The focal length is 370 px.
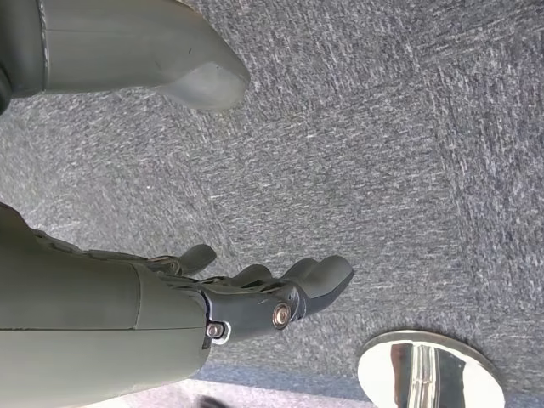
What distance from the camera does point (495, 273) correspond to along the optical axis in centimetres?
72.7

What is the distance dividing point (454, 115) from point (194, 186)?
0.563 metres

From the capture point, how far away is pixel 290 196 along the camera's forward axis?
2.630ft

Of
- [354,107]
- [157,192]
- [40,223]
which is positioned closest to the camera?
[354,107]

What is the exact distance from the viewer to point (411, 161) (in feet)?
2.212

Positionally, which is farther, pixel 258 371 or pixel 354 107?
pixel 258 371

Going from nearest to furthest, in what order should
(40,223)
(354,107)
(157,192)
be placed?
(354,107) < (157,192) < (40,223)

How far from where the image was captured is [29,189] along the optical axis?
1134mm

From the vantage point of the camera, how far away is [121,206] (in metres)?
1.013

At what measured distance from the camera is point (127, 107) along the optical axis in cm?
83.0

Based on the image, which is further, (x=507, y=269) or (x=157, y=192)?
(x=157, y=192)

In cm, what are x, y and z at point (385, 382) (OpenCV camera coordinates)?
(28.4, 44.8, 92.9)

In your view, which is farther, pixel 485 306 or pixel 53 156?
pixel 53 156

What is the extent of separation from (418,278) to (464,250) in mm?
113

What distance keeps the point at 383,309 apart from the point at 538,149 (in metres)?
0.459

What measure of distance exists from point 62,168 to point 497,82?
3.447 feet

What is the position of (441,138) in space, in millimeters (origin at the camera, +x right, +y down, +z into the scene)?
(285, -111, 637)

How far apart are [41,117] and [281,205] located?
698mm

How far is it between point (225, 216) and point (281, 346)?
17.76 inches

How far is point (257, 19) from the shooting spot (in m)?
0.636

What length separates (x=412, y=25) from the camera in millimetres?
567

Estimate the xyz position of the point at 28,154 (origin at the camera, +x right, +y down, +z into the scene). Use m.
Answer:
(-0.729, -0.149, 1.045)

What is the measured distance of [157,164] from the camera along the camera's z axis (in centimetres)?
88.5
